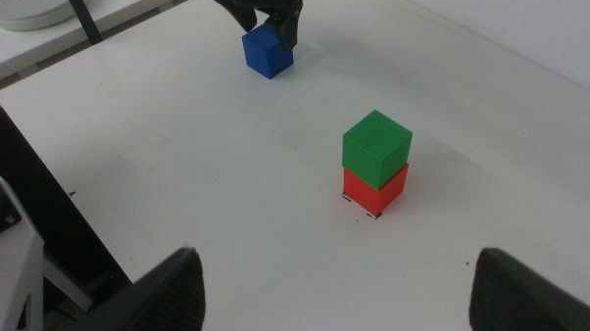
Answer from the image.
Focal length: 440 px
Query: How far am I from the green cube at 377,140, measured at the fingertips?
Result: 32.4 centimetres from the fingertips.
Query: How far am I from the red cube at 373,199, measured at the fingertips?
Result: 35.9 centimetres from the fingertips.
